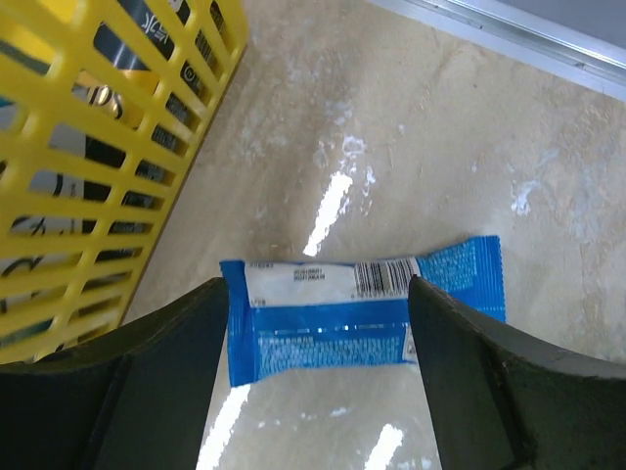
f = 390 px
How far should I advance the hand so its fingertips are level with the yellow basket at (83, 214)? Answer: 14 mm
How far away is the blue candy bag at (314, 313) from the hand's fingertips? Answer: 37 mm
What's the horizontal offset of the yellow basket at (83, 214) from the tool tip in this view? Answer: Left: 85 mm
